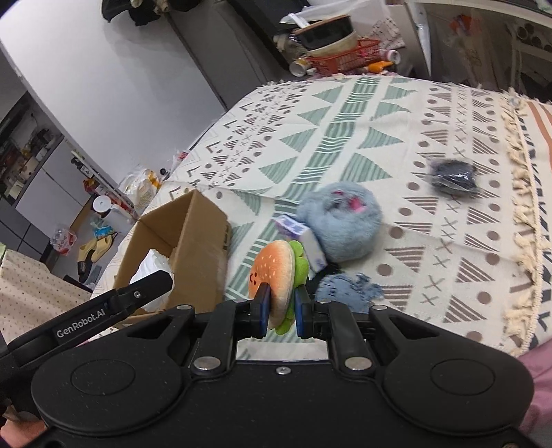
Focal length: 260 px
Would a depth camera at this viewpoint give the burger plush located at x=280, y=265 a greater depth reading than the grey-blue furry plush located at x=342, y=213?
No
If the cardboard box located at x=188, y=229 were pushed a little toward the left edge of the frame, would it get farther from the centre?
Yes
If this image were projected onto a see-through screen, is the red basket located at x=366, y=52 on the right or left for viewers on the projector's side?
Right
